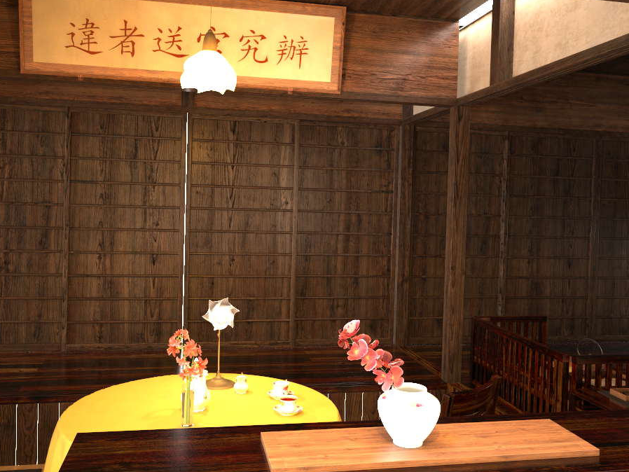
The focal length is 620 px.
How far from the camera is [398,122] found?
5.54 m

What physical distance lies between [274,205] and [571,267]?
2.95 m

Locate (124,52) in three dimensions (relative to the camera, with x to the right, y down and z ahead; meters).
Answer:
(-1.21, -1.17, 3.92)

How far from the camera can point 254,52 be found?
4072mm

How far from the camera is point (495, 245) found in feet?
19.3

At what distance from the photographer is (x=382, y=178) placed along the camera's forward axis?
5622 millimetres

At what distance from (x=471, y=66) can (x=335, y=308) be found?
240 centimetres

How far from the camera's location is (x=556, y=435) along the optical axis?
6.55 feet

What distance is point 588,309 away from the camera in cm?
604

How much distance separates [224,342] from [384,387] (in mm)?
3656

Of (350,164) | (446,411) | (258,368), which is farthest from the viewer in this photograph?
(350,164)

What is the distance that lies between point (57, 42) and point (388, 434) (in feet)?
10.5

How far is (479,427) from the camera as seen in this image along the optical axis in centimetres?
205

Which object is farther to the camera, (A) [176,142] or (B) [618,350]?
(B) [618,350]

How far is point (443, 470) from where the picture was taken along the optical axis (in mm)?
1762

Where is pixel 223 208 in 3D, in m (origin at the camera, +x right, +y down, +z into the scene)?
(-0.78, -0.24, 5.29)

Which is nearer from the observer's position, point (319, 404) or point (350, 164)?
point (319, 404)

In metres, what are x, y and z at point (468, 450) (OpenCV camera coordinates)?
(0.46, 0.64, 1.86)

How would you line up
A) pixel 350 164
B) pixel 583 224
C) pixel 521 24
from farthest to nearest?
pixel 583 224
pixel 350 164
pixel 521 24

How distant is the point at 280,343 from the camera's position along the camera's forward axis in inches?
215

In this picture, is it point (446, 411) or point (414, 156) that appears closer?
point (446, 411)

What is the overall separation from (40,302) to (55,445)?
2689 millimetres

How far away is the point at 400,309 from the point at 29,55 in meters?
3.60
